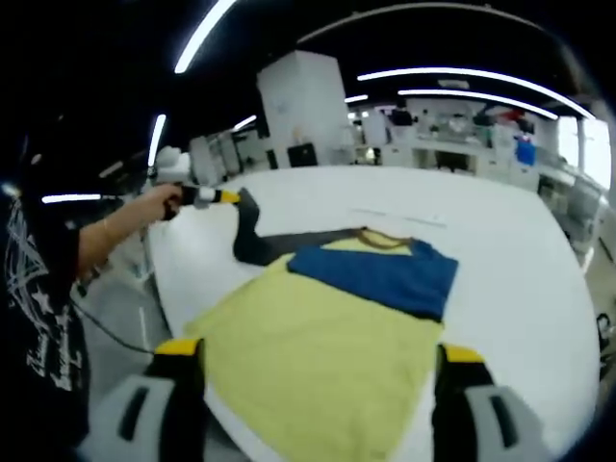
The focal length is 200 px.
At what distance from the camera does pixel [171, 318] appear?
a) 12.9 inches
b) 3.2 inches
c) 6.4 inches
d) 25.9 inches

a

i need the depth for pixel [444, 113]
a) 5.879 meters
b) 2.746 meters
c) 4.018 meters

c

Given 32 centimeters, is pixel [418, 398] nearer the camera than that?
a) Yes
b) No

a

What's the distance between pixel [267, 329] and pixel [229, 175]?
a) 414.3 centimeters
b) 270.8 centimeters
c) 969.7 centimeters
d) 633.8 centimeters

d

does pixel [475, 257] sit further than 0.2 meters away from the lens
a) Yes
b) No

a

